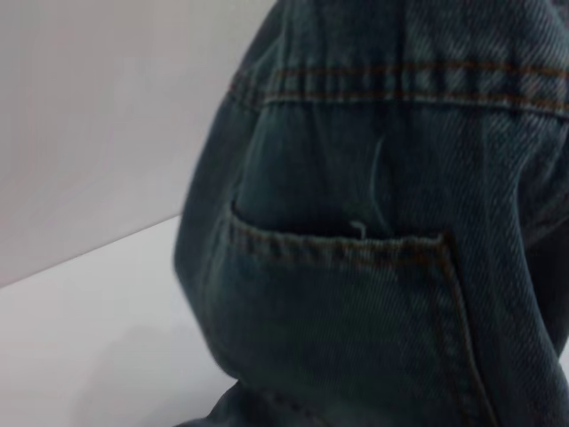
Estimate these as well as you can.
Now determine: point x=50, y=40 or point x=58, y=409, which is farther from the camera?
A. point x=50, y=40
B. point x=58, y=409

A. point x=50, y=40

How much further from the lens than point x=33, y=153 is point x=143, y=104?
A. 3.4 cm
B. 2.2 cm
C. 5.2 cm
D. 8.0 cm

D. 8.0 cm

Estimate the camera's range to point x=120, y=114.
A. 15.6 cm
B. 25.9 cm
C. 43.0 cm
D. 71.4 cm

C. 43.0 cm

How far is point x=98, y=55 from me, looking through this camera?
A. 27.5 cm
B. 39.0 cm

B. 39.0 cm

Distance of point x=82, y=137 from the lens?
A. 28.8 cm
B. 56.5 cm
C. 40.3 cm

C. 40.3 cm

